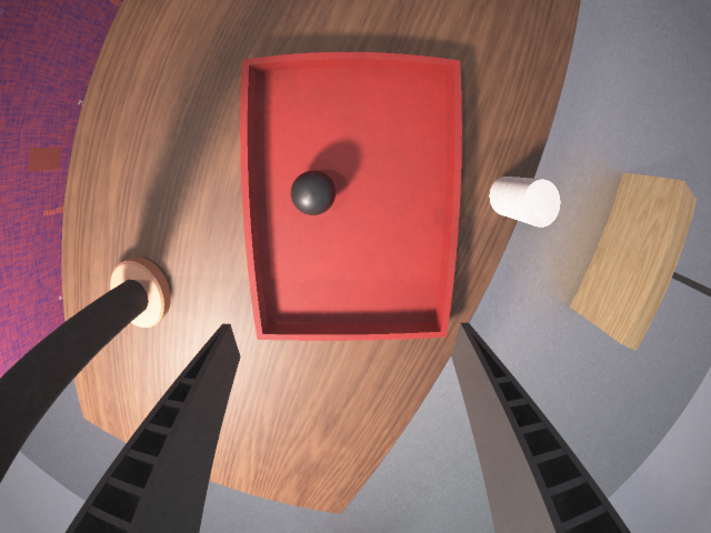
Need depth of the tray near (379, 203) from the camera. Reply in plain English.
The range from the camera to the tray near (379, 203) is 0.309 m.

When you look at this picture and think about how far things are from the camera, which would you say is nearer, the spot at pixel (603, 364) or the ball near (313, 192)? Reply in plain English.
When the spot at pixel (603, 364) and the ball near (313, 192) are compared by distance to the camera, the closer is the ball near (313, 192).

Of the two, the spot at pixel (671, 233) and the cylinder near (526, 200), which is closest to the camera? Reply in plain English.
Looking at the spot at pixel (671, 233) and the cylinder near (526, 200), the camera sits closer to the cylinder near (526, 200).

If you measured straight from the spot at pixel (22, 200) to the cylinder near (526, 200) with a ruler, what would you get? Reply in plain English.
The direct distance between the spot at pixel (22, 200) and the cylinder near (526, 200) works out to 0.686 m.

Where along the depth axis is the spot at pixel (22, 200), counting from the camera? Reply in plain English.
Seen from the camera, the spot at pixel (22, 200) lies at a depth of 0.277 m.

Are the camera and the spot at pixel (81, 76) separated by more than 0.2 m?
Yes

